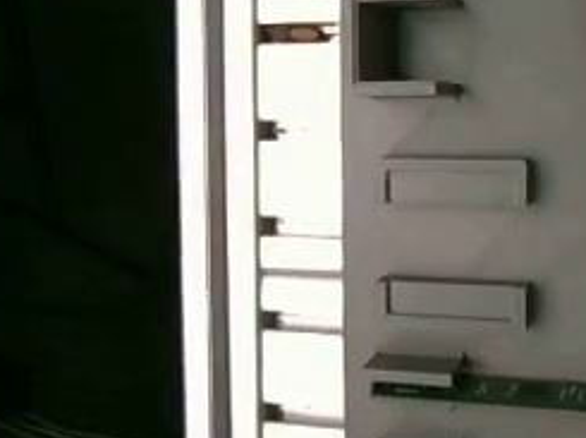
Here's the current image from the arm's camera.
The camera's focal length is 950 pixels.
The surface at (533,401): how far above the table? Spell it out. Two centimetres
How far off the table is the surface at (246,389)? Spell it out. Zero centimetres
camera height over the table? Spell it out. Thirty-six centimetres
